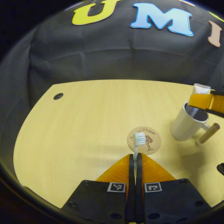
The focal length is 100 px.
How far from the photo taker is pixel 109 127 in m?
0.312

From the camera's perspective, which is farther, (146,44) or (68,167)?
(146,44)

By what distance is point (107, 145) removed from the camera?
0.874 feet

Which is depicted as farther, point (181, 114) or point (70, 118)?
point (70, 118)

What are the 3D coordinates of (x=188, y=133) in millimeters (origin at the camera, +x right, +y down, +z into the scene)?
(214, 73, 214)

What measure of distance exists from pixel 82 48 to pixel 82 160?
60.0 cm

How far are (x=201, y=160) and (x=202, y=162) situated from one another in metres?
0.010

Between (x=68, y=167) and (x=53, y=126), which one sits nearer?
(x=68, y=167)

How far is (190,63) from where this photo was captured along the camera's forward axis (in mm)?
395

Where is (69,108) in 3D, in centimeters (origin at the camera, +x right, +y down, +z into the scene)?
(-17.5, -1.7, 38.4)

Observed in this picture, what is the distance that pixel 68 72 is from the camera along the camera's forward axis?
22.67 inches

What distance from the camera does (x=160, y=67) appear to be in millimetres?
487

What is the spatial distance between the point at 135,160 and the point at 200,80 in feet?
2.450

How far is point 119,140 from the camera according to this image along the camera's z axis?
275 millimetres

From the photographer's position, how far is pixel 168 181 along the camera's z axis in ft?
0.175

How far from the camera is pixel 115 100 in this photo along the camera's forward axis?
405 millimetres

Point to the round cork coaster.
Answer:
[144, 140]

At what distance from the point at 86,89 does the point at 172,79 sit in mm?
521

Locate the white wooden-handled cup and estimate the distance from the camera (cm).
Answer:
(188,123), 19.5 cm
